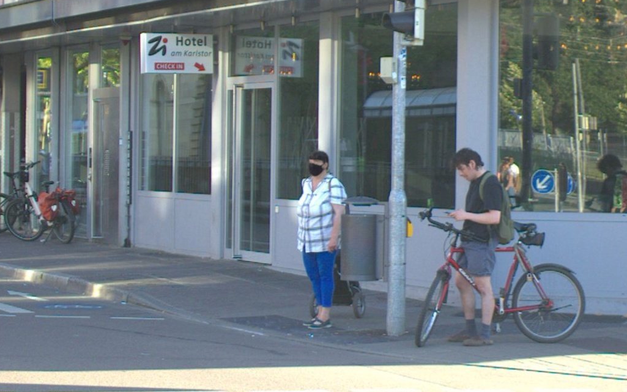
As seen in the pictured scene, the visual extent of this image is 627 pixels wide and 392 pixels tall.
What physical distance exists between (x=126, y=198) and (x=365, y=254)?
13233 mm

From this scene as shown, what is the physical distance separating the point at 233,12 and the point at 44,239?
567 centimetres

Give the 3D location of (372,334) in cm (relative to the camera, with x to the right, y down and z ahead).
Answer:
(51, 119, 1812)

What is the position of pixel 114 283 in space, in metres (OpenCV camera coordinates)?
(-2.21, 0.96, 23.24)

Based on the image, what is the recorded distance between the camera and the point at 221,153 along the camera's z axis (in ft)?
98.4

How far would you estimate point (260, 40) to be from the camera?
26685 millimetres

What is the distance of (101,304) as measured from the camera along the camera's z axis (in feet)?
68.5

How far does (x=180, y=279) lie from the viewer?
76.5ft

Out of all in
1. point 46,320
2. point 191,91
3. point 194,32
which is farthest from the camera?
point 191,91

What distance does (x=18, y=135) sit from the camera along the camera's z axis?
146 feet

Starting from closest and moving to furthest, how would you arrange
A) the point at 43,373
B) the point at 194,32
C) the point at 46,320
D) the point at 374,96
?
the point at 43,373
the point at 46,320
the point at 374,96
the point at 194,32

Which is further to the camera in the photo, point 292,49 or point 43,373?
point 292,49

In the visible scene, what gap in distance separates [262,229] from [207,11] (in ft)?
9.37

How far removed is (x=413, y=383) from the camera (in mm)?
14540

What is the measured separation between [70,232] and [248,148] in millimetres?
6720

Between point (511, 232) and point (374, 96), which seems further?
point (374, 96)

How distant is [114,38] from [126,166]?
1913 mm

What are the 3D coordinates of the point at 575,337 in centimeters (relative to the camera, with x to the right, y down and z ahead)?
(223, 120, 1782)

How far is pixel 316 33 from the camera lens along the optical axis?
88.5ft

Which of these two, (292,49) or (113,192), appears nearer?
(292,49)

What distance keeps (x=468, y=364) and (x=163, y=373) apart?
2707 mm

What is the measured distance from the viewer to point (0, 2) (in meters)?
35.1

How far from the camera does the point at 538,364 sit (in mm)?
16173
